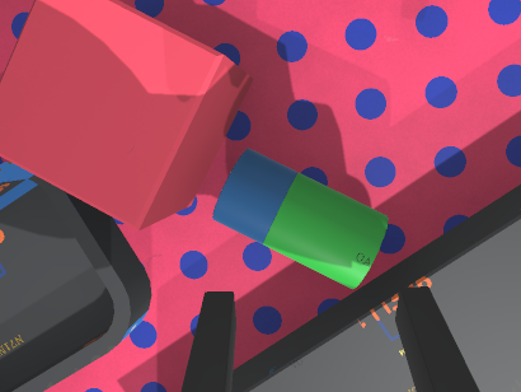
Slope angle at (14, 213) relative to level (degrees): 0°
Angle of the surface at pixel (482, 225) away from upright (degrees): 0°
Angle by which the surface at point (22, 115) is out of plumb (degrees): 90°
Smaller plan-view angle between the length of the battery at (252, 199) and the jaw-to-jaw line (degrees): 27°
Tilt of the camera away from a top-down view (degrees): 11°
